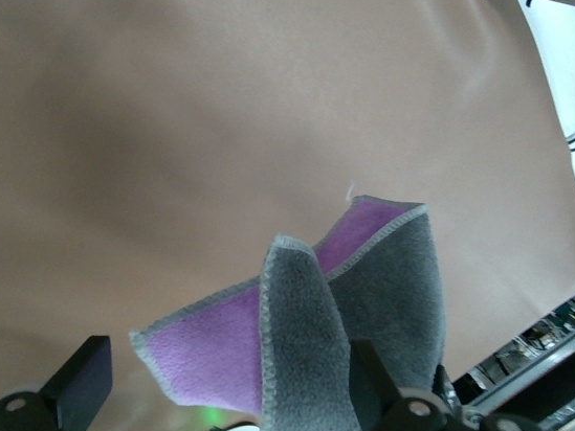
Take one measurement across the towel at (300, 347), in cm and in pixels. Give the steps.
Real size ≈ 14.9 cm
Edge pixels: (212, 405), (436, 258)
Apparent size = √((436 − 212)² + (405 − 258)²) = 268 px
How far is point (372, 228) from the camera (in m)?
0.24
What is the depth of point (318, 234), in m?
0.70
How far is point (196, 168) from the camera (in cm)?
53.5
